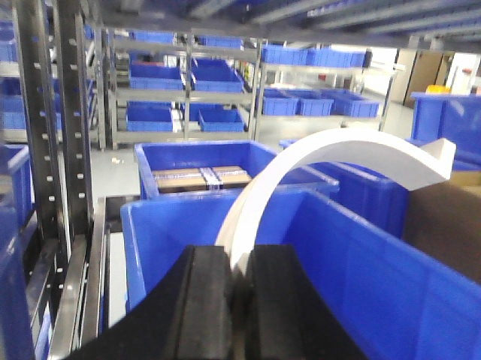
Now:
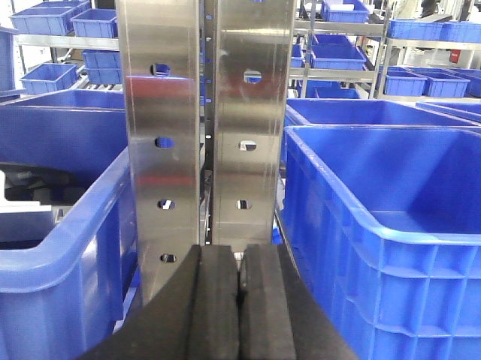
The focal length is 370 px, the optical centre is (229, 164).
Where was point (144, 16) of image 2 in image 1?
out of view
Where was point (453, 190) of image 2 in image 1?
[305, 250]
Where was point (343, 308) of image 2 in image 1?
out of view
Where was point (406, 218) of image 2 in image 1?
hidden
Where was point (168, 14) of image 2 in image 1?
out of view
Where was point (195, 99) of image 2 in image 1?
out of view
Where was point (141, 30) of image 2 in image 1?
out of view
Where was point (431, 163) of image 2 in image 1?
[285, 224]
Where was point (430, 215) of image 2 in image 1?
hidden
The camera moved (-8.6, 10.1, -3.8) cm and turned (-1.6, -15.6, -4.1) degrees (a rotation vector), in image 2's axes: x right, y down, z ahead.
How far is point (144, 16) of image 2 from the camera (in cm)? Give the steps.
Same point in image 1: out of view, so can't triangulate
Depth ~ 21.9 cm
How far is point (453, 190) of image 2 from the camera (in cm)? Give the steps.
Same point in image 1: (305, 250)
Lens distortion: small
With the camera's turn undone = (305, 250) rotated by (1.6, 15.6, 4.1) degrees = (411, 257)
Shift in y = 257 - 190 = 67 px
Pixels from centre = 257 - 164 = 93 px
Depth = (focal length * move down - pixels from centre * move ahead) / shift = (370 * 10.1 - 93 * (-3.8)) / 67 = (3737 - (-353.4)) / 67 = 4090.4 / 67 = 61.1 cm
